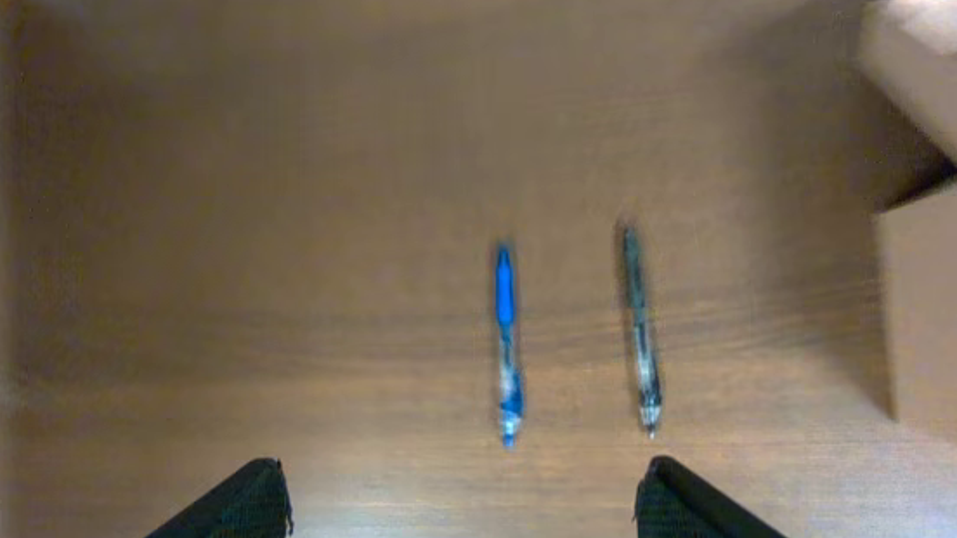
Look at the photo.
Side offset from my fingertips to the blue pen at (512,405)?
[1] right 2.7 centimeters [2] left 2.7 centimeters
1
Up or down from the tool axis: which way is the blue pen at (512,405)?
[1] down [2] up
1
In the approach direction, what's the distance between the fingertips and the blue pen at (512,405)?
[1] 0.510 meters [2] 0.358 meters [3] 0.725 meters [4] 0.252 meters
4
